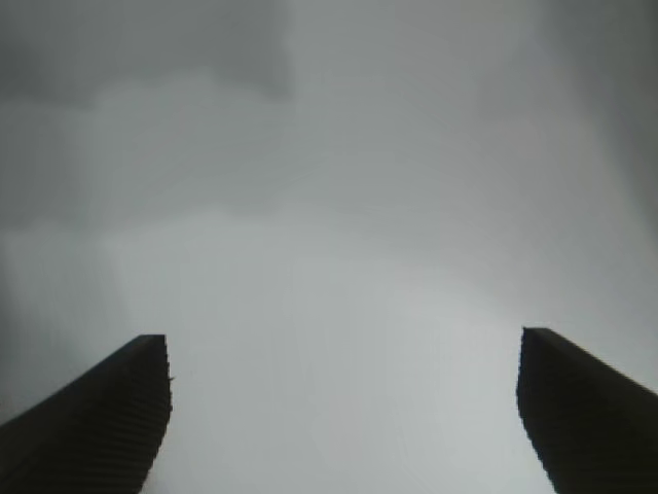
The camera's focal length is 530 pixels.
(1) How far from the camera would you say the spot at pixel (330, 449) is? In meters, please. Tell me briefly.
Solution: In this image, the depth of the spot at pixel (330, 449) is roughly 0.328m.
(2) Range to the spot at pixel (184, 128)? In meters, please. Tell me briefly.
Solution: From where the picture was taken, the spot at pixel (184, 128) is about 0.290m away.
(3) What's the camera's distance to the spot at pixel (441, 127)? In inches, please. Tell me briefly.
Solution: Measured from the camera, the spot at pixel (441, 127) is 11.9in away.
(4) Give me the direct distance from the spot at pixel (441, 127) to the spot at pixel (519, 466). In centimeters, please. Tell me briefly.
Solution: From the spot at pixel (441, 127) to the spot at pixel (519, 466) it is 22.1cm.
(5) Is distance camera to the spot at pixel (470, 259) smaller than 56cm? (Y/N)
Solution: Y.
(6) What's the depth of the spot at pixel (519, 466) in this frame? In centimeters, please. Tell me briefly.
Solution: The distance between the lens and the spot at pixel (519, 466) is 34.1cm.
